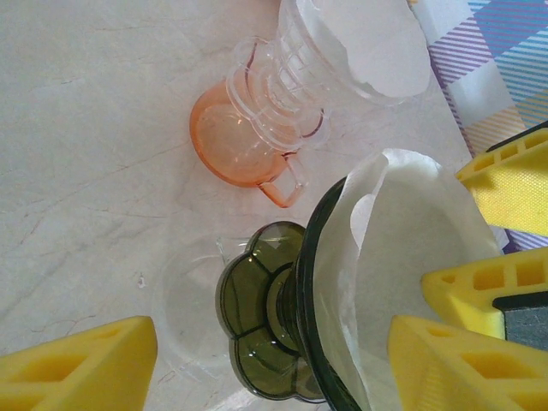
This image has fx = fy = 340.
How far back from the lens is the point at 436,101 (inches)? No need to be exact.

23 in.

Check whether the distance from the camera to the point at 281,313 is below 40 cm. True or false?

True.

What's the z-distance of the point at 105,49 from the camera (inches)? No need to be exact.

11 in.

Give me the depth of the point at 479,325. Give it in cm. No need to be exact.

11 cm.

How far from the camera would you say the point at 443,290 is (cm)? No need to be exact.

13 cm.

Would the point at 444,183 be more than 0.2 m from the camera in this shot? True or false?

False.

